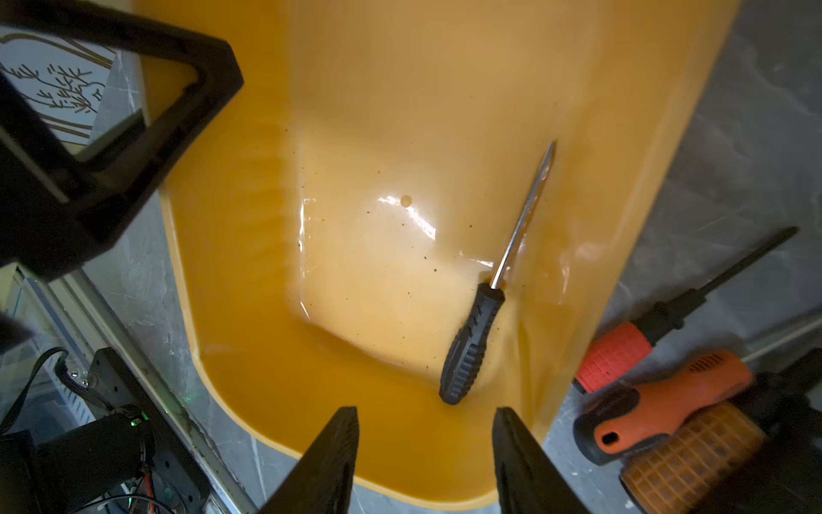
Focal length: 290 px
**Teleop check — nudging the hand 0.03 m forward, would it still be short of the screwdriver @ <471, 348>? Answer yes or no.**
yes

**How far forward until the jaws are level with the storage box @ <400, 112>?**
0.107 m

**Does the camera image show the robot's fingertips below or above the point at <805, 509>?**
above

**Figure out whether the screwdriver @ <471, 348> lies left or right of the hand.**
right

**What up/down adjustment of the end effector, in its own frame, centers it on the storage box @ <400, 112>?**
up by 0.084 m

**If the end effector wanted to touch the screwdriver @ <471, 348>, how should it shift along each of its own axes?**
right by 0.030 m, down by 0.026 m, forward by 0.060 m

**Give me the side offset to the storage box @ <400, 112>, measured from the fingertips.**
left by 0.009 m

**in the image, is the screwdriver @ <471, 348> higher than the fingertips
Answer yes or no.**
yes

